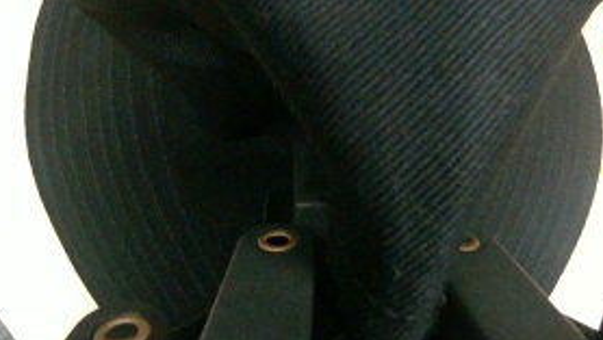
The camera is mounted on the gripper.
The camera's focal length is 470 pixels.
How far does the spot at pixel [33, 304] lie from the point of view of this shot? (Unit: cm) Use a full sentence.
Along the camera's viewing axis, the spot at pixel [33, 304] is 26.8 cm out.
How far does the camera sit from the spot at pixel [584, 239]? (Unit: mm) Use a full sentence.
From the viewpoint of this photo, the spot at pixel [584, 239] is 283 mm away.
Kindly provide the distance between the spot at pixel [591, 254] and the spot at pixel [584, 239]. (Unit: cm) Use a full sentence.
Going straight from the spot at pixel [591, 254] to the spot at pixel [584, 239] covers 1.0 cm.
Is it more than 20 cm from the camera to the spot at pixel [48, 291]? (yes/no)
Yes
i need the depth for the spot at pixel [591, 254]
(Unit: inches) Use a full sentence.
The estimated depth of the spot at pixel [591, 254] from the camera is 11.1 in.
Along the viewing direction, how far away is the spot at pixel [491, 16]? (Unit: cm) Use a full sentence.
In this image, the depth of the spot at pixel [491, 16] is roughly 5.6 cm.
